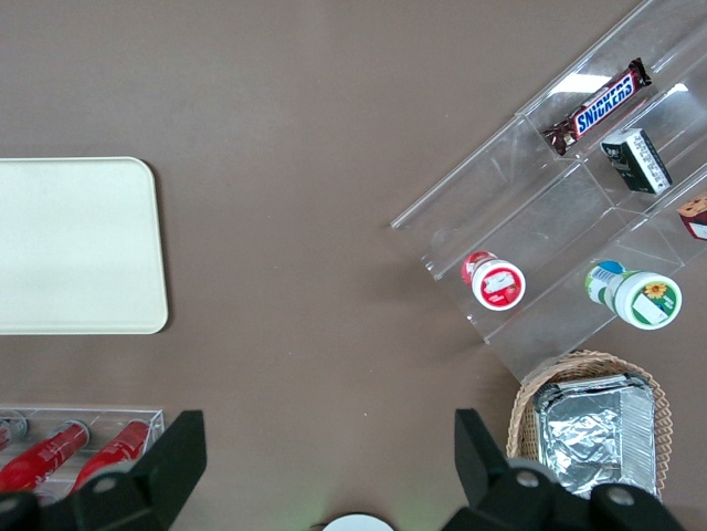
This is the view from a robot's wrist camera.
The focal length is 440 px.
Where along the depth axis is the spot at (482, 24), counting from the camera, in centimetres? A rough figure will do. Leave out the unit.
54
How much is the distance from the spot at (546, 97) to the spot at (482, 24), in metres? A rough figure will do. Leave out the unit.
0.12
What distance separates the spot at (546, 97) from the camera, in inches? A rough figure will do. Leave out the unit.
22
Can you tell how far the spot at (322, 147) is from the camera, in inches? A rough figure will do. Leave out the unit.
23
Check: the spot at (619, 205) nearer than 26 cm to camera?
Nope.
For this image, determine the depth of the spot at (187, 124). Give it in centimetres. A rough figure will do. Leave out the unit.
58
